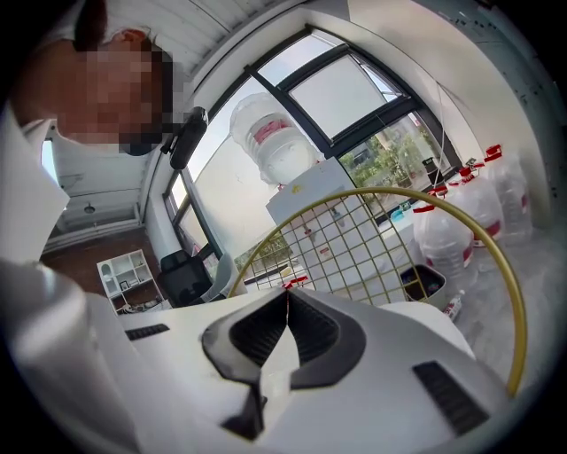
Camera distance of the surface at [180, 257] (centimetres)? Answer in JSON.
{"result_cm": 118.7}
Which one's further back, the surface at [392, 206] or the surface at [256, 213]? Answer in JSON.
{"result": "surface at [256, 213]"}
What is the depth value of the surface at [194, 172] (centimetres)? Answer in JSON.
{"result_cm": 168.0}
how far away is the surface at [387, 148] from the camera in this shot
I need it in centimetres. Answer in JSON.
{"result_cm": 83.0}
